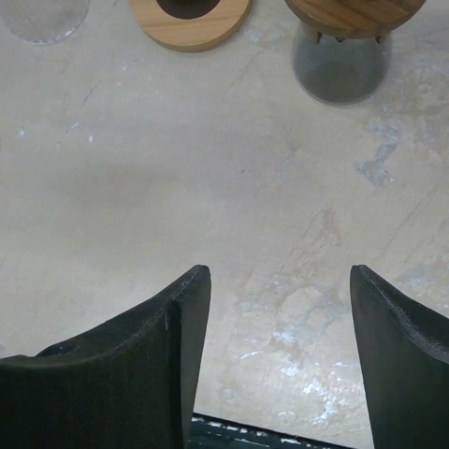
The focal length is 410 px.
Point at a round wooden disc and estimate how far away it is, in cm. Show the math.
Position in the image: (195, 35)
Edge pixels: (140, 25), (240, 25)
Apparent size = 240 - 140 = 100 px
Physical size ≈ 9.5 cm
Distance = focal length * physical size / apparent size = 410 * 9.5 / 100 = 39.0 cm
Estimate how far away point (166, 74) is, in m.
0.389
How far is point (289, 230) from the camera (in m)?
0.372
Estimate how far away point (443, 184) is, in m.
0.365
